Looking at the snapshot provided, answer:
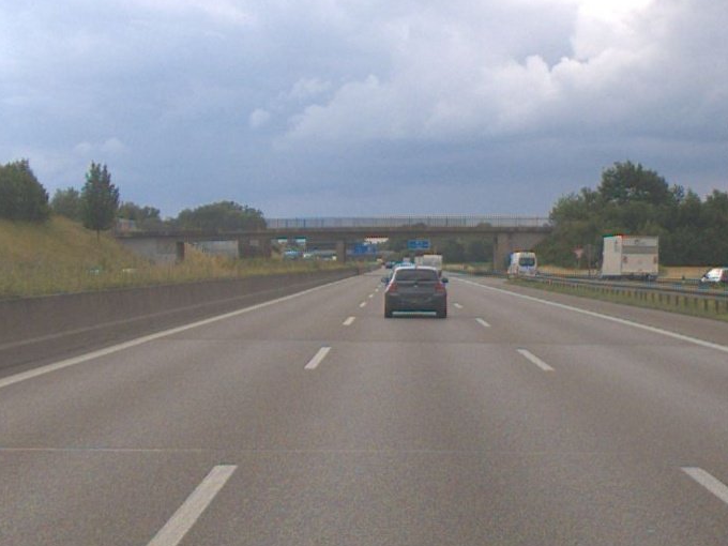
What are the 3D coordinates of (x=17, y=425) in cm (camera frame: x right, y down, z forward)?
(-320, 134, 1614)

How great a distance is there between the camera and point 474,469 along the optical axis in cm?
1275

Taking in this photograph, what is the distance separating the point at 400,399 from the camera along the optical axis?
19.1 m

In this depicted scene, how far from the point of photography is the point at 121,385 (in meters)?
21.1

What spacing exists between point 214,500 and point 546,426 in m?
5.65

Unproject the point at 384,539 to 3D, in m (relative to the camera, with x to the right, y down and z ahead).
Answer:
(0.12, 1.40, 9.58)

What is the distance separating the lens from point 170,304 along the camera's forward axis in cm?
4267

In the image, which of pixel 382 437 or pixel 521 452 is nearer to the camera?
pixel 521 452

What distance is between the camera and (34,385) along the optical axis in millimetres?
21162

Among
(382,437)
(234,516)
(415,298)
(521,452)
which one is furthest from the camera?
(415,298)

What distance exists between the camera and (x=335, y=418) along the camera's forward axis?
17005 millimetres

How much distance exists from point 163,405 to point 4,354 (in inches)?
271

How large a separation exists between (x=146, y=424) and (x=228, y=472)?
3.72m

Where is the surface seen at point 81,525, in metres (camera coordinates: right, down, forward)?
(-1.61, 1.38, 9.99)

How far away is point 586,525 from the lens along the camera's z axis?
9.99 m

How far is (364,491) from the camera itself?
37.7 feet

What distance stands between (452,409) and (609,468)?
4937 millimetres

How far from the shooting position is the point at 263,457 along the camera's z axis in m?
13.4

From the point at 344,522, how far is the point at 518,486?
208cm

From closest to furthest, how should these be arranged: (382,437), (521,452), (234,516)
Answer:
(234,516)
(521,452)
(382,437)

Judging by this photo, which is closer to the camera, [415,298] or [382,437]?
[382,437]

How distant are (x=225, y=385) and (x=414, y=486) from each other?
31.3 ft
